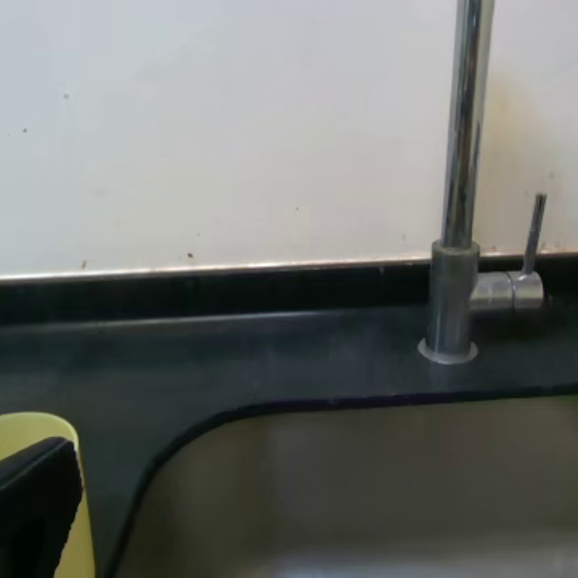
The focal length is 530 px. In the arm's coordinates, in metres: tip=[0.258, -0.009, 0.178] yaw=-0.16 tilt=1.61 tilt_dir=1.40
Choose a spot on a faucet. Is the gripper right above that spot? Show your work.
Faucet: pixel (466, 291)
Where the gripper would land: below the image
Offset right in the image ≈ 0.089 m
Offset up in the image ≈ 0.289 m
Image right, in the arm's axes = (cos(yaw), sin(yaw)) = (cos(-0.16), sin(-0.16)) = (0.987, -0.159)
Image up, in the arm's axes = (-sin(yaw), cos(yaw)) = (0.159, 0.987)
Move = offset right * image right + offset up * image up = 0.089 * (0.987, -0.159) + 0.289 * (0.159, 0.987) = (0.134, 0.271) m
New position = tip + move = (0.258, -0.009) + (0.134, 0.271) = (0.392, 0.262) m
Length of the move = sqrt(0.134^2 + 0.271^2) = 0.302 m
Lined up (within 0.02 m)? 0.302 >= 0.02, so no
